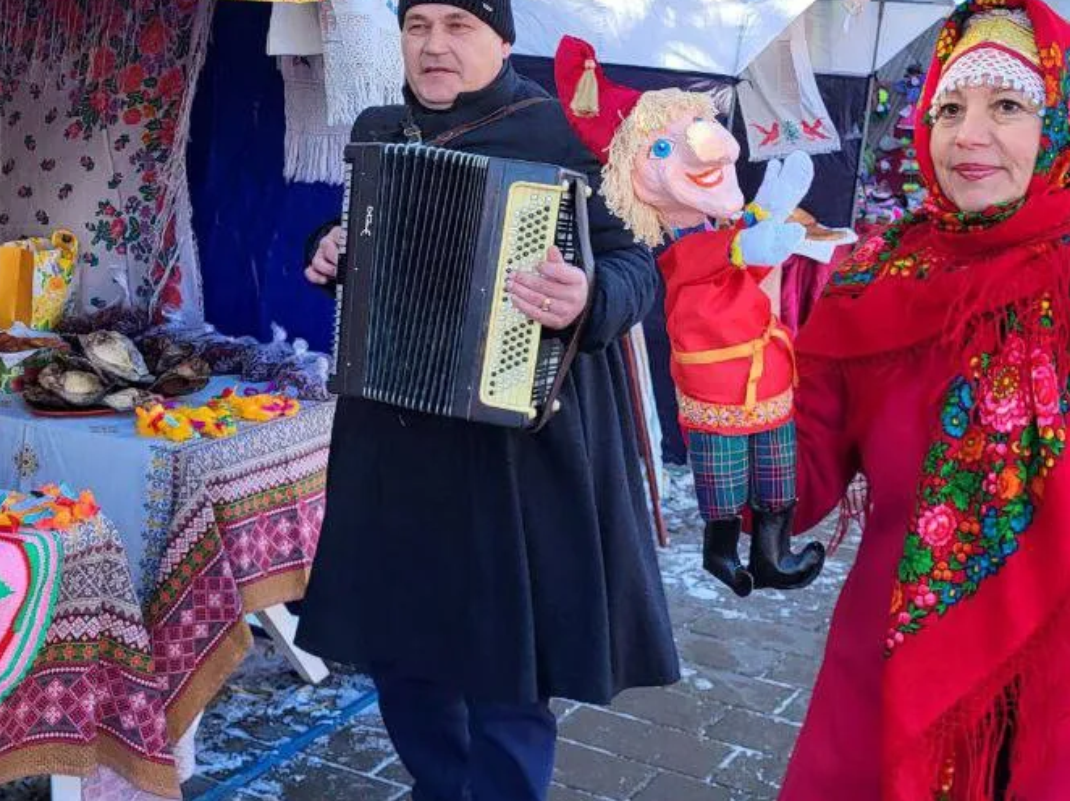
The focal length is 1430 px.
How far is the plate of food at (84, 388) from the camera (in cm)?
395.7
